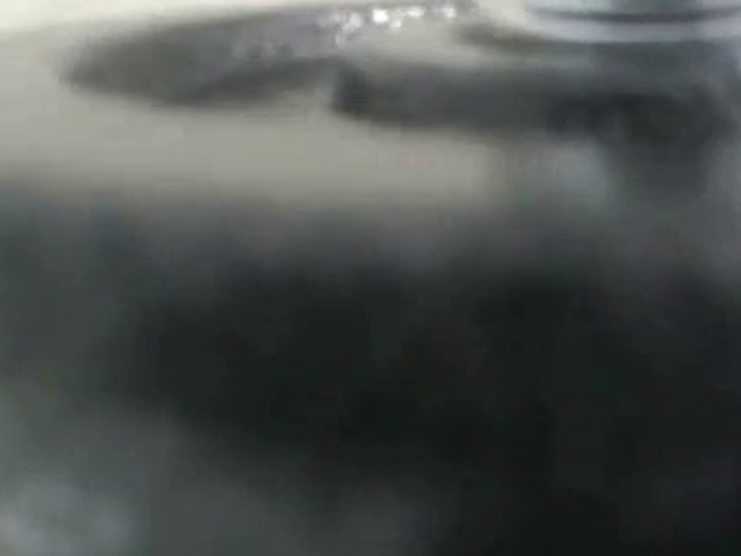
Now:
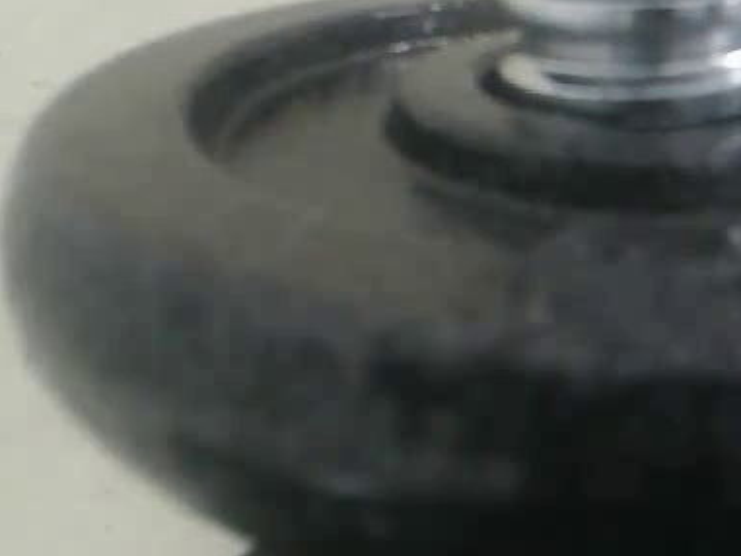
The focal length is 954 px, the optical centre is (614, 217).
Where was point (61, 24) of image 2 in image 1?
out of view
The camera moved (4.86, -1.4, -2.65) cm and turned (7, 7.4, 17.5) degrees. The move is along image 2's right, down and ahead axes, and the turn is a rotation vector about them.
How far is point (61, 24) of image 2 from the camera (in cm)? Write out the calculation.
In image 1: out of view, so can't triangulate
Depth by eye ≈ 20.2 cm
